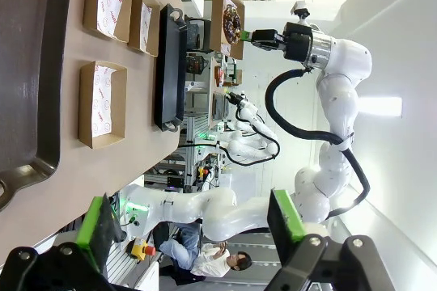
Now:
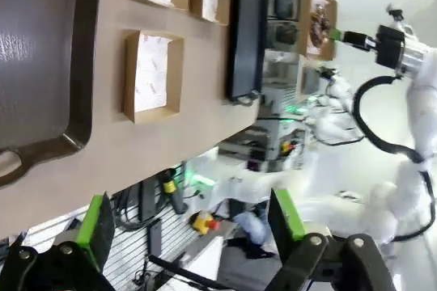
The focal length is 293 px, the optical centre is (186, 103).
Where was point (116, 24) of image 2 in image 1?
[74, 55]
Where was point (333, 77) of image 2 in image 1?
[242, 101]
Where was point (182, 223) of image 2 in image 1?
[121, 251]
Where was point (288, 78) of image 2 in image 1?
[195, 107]
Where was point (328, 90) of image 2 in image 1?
[238, 114]
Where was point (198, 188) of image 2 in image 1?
[133, 215]
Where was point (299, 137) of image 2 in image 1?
[212, 162]
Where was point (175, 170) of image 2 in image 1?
[112, 198]
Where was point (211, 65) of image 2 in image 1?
[143, 94]
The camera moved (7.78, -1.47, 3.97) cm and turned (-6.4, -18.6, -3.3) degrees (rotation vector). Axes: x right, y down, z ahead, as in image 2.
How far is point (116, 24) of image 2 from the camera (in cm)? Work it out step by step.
In image 1: (74, 55)
Lens distortion: too large to triangulate
Depth ≈ 41.5 cm
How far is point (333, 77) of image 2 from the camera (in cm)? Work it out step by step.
In image 1: (242, 101)
Lens distortion: too large to triangulate
Depth ≈ 228.5 cm
